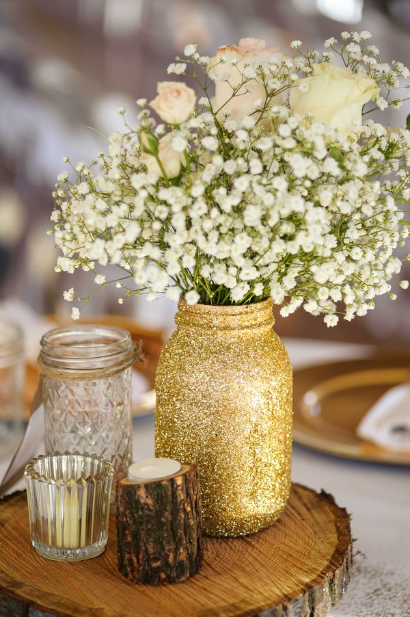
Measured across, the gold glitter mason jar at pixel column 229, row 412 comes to four inches.
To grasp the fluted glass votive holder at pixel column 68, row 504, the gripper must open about two inches.
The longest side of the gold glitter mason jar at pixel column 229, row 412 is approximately six inches.
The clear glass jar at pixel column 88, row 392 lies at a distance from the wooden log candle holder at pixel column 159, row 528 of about five inches.
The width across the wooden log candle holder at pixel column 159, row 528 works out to two inches.
